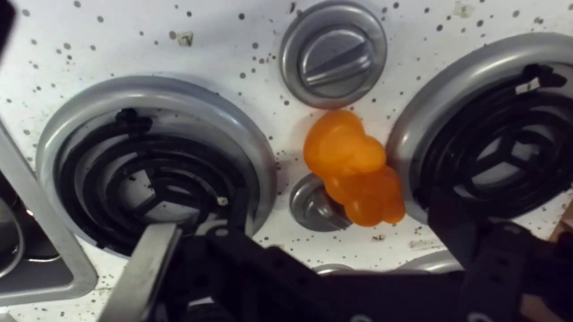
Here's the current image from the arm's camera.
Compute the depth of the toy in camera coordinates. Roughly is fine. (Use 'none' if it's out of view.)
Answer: 174 mm
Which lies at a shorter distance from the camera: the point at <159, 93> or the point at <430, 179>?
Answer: The point at <159, 93>
